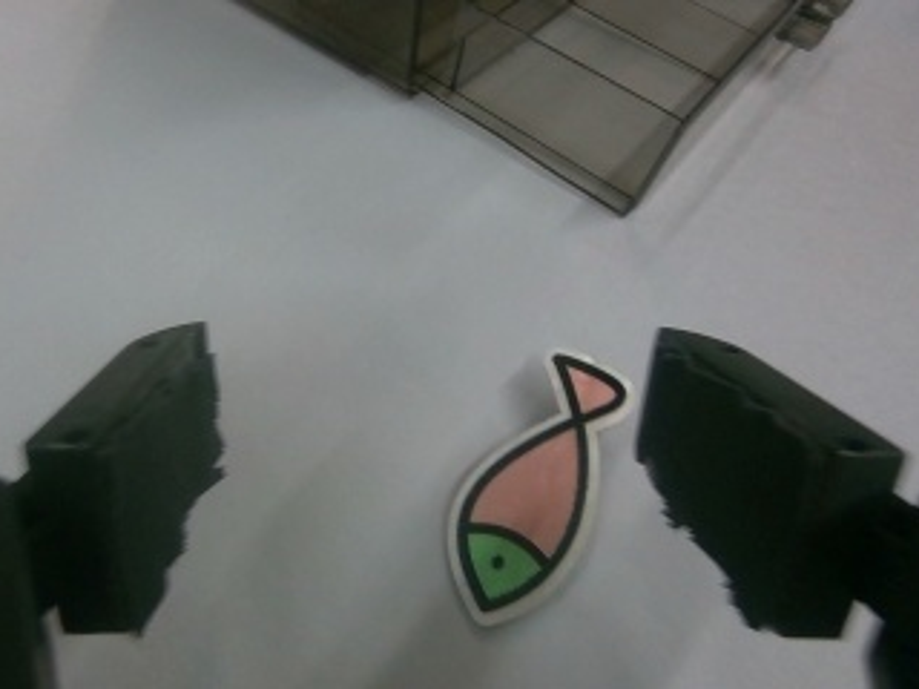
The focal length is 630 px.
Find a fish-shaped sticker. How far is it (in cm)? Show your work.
Position in the image: (529, 495)
Edge pixels: (468, 609), (607, 371)
Apparent size = sqrt((607 - 468)^2 + (609 - 371)^2) = 276 px
True size ≈ 5.5 cm
Distance from the camera = focal length * true size / apparent size = 630 * 5.5 / 276 = 12.6 cm
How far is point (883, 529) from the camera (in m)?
0.06
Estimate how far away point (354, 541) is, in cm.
12.0
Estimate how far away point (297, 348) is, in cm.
14.3
